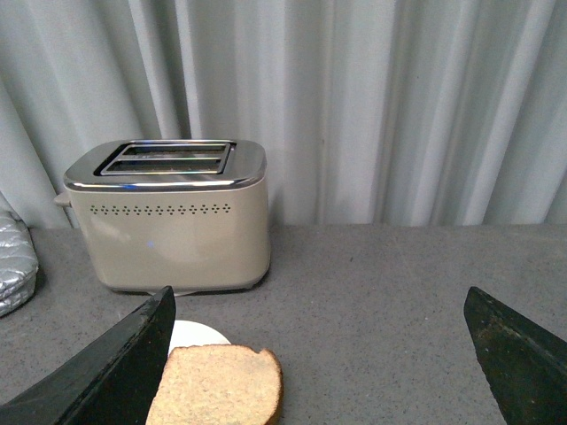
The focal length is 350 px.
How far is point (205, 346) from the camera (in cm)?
40.2
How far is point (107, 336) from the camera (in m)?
0.076
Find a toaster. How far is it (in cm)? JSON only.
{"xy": [172, 212], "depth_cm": 42.6}
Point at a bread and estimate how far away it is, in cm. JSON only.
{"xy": [213, 384], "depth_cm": 36.0}
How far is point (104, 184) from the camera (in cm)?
40.8
